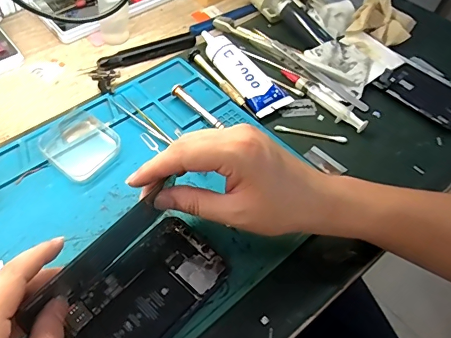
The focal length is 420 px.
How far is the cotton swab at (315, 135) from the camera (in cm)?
42.9
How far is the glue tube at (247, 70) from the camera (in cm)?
47.4
